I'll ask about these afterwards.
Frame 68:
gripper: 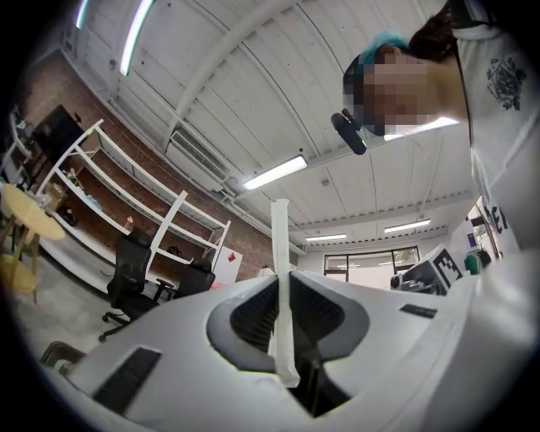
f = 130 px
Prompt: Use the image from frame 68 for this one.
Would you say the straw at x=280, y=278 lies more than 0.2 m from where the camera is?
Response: no

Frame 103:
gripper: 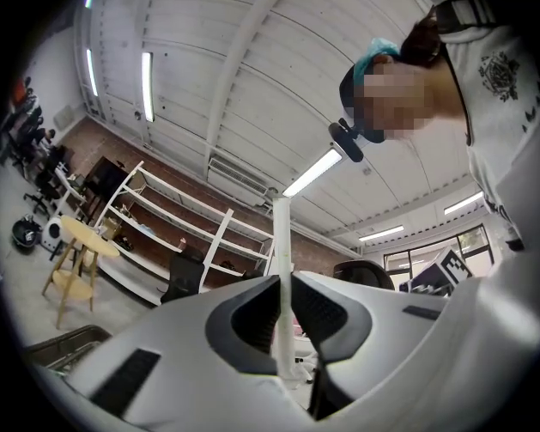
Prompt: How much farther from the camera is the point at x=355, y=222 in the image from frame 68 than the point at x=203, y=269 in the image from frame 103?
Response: 1.25 m

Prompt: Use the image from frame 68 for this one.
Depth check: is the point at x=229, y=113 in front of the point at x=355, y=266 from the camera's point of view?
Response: yes

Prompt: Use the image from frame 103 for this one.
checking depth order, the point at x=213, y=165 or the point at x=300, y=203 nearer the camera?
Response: the point at x=213, y=165

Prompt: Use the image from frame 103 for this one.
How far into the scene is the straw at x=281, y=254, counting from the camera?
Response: 0.11 m

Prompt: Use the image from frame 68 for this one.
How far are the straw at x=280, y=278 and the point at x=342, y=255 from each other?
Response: 4.66 m

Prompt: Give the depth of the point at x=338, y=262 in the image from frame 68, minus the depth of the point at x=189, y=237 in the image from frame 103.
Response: 1.85 m

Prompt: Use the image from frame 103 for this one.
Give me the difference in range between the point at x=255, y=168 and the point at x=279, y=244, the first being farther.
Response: 2.13 m

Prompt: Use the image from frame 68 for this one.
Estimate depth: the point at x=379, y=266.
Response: 3.21 m

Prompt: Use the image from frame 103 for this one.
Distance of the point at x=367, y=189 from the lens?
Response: 1.94 m

